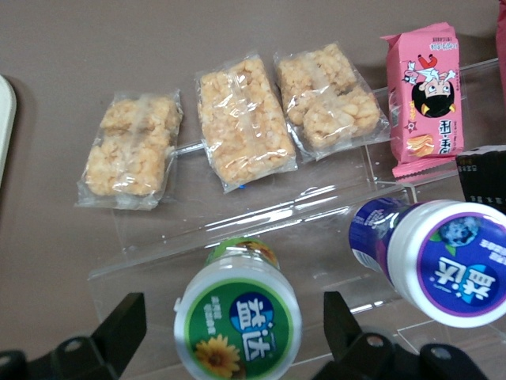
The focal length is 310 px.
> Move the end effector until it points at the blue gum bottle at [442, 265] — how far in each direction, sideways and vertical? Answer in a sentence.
The move is 0.089 metres right and 0.025 metres up.
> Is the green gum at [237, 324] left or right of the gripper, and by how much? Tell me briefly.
About 0.002 metres right.
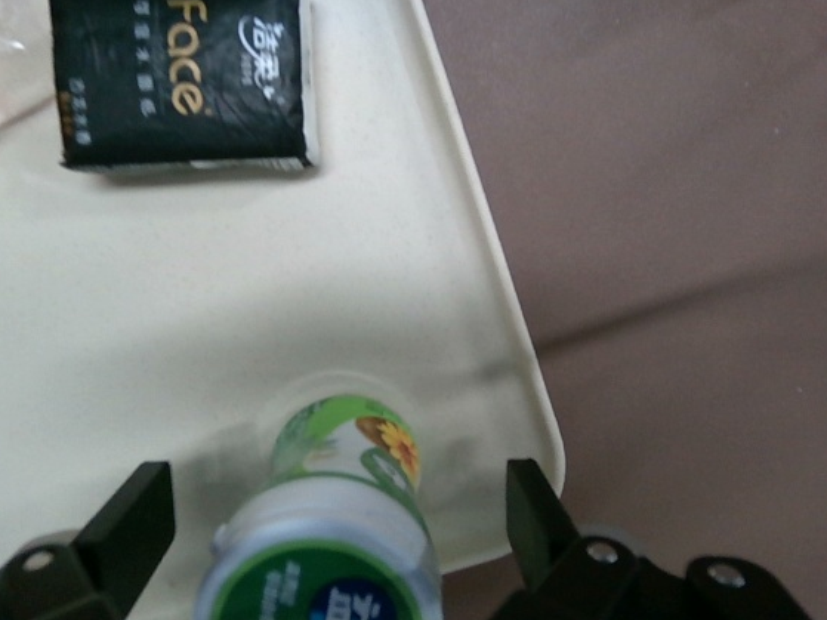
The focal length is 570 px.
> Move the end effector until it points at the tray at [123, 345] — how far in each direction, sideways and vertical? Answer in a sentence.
The move is 0.080 metres left and 0.022 metres up.
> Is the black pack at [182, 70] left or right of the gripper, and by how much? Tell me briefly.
About 0.046 metres left.
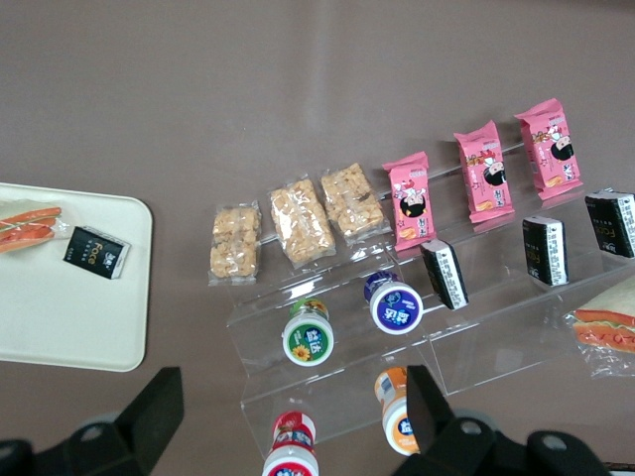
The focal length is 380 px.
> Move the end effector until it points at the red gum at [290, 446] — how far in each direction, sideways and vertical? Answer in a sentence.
The move is 0.023 metres left and 0.179 metres down.
